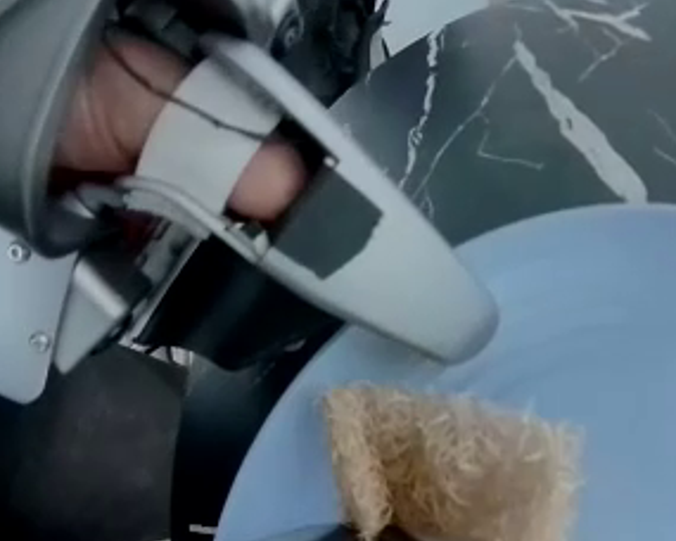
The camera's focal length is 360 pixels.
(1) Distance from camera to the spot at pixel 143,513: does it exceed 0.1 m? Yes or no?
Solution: Yes.
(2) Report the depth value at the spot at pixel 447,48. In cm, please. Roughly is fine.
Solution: Around 27 cm.
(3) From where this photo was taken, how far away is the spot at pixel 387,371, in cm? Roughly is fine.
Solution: Around 11 cm.
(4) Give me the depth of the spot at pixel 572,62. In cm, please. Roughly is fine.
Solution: Around 21 cm.
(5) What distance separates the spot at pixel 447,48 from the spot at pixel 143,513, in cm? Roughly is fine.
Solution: Around 50 cm.
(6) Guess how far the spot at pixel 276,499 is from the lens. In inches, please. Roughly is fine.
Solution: Around 4 in.
